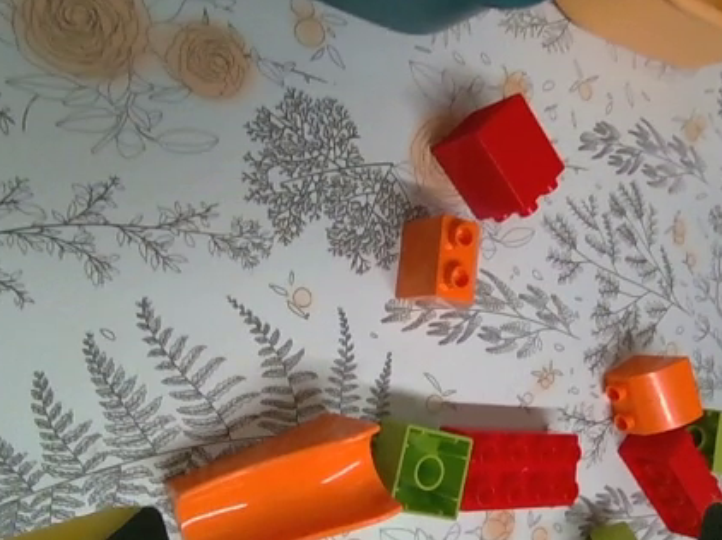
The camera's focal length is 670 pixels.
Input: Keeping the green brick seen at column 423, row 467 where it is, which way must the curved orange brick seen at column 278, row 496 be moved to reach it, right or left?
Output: Right.
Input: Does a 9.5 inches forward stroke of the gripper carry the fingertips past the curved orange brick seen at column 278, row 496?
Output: Yes.
